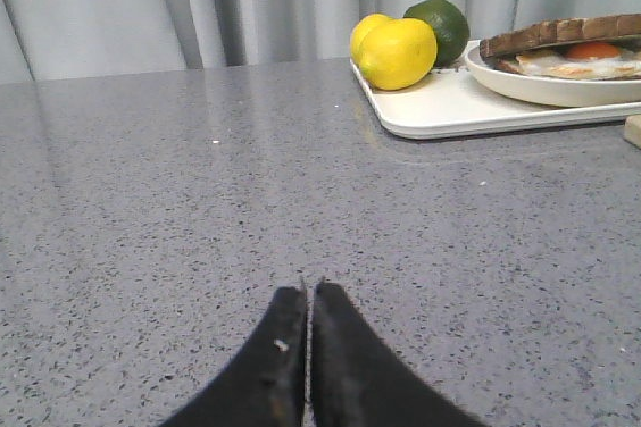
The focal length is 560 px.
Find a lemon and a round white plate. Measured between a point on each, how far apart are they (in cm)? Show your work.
Lemon: at (397, 52), depth ≈ 49.5 cm
Round white plate: at (546, 91), depth ≈ 42.5 cm
Gap across the image ≈ 11.2 cm
Depth gap = 49.5 - 42.5 = 7.0 cm
Straight-line distance = √(gap across the image² + depth gap²) = √(11.2² + 7.0²) = 13.2 cm
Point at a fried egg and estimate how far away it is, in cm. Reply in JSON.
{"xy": [596, 60], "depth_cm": 46.1}
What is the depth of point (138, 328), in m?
0.242
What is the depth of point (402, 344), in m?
0.218
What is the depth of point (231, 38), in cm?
72.3
